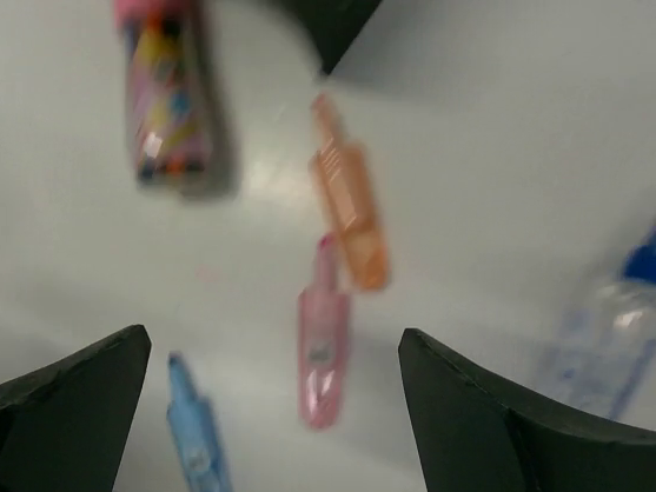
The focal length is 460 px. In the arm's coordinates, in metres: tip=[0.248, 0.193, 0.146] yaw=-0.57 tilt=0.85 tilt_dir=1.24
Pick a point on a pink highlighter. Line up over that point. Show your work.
Pink highlighter: pixel (324, 306)
Spot straight below the gripper: (335, 301)
Offset right in the image ~ -0.006 m
Offset up in the image ~ -0.003 m
Image right, in the arm's axes = (cos(yaw), sin(yaw)) = (cos(-0.57), sin(-0.57)) = (0.842, -0.540)
Image up, in the arm's axes = (-sin(yaw), cos(yaw)) = (0.540, 0.842)
Move = offset right * image right + offset up * image up = -0.006 * (0.842, -0.540) + (-0.003) * (0.540, 0.842) = (-0.007, 0.001) m
Target = tip + move = (0.248, 0.193) + (-0.007, 0.001) = (0.241, 0.194) m
Length of the move = sqrt((-0.007)**2 + 0.001**2) = 0.007 m
Already lined up (within 0.02 m)? 0.007 < 0.02, so yes
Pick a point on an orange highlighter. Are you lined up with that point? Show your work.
Orange highlighter: pixel (338, 165)
Spot straight below the gripper: (335, 301)
Offset right in the image ~ 0.001 m
Offset up in the image ~ 0.076 m
Image right, in the arm's axes = (cos(yaw), sin(yaw)) = (cos(-0.57), sin(-0.57)) = (0.842, -0.540)
Image up, in the arm's axes = (-sin(yaw), cos(yaw)) = (0.540, 0.842)
Move = offset right * image right + offset up * image up = 0.001 * (0.842, -0.540) + 0.076 * (0.540, 0.842) = (0.042, 0.063) m
Target = tip + move = (0.248, 0.193) + (0.042, 0.063) = (0.290, 0.256) m
Length of the move = sqrt(0.042**2 + 0.063**2) = 0.076 m
Lined up (within 0.02 m)? 0.076 >= 0.02, so no
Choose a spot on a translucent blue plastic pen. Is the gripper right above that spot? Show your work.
Translucent blue plastic pen: pixel (189, 414)
Spot straight below the gripper: (335, 301)
Offset right in the image ~ -0.093 m
Offset up in the image ~ -0.074 m
Image right, in the arm's axes = (cos(yaw), sin(yaw)) = (cos(-0.57), sin(-0.57)) = (0.842, -0.540)
Image up, in the arm's axes = (-sin(yaw), cos(yaw)) = (0.540, 0.842)
Move = offset right * image right + offset up * image up = -0.093 * (0.842, -0.540) + (-0.074) * (0.540, 0.842) = (-0.118, -0.012) m
Target = tip + move = (0.248, 0.193) + (-0.118, -0.012) = (0.130, 0.181) m
Length of the move = sqrt((-0.118)**2 + (-0.012)**2) = 0.119 m
Lined up (within 0.02 m)? 0.119 >= 0.02, so no
